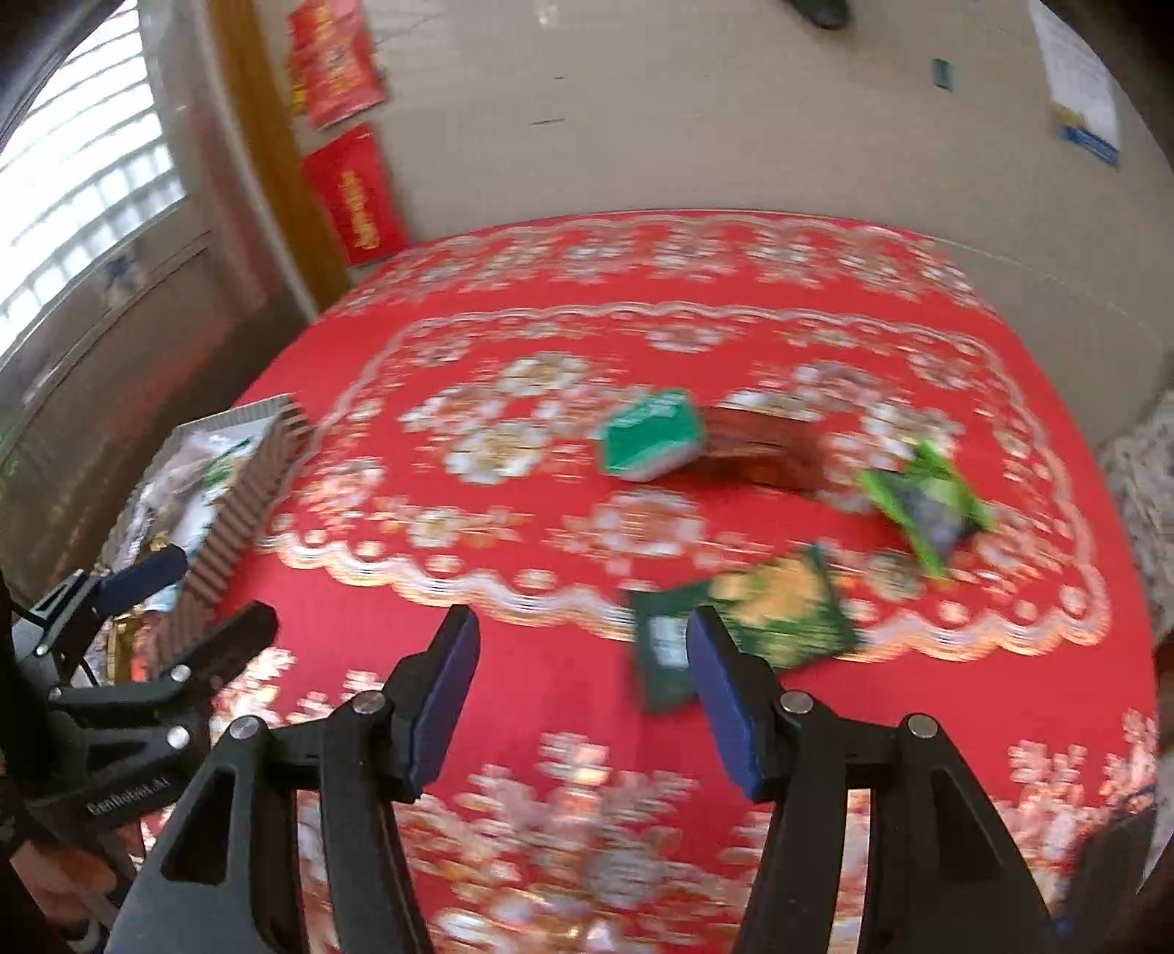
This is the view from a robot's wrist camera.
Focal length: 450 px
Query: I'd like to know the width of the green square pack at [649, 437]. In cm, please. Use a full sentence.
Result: Measured across, the green square pack at [649, 437] comes to 5.6 centimeters.
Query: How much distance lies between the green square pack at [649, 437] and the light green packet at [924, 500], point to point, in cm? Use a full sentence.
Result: The segment joining the green square pack at [649, 437] and the light green packet at [924, 500] has a length of 13.5 centimeters.
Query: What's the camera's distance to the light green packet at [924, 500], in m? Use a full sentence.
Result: From where the picture was taken, the light green packet at [924, 500] is about 0.157 meters away.
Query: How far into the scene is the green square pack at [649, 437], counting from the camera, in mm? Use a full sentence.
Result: In this image, the depth of the green square pack at [649, 437] is roughly 214 millimeters.
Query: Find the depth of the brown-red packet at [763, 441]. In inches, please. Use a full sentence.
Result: Seen from the camera, the brown-red packet at [763, 441] lies at a depth of 8.0 inches.
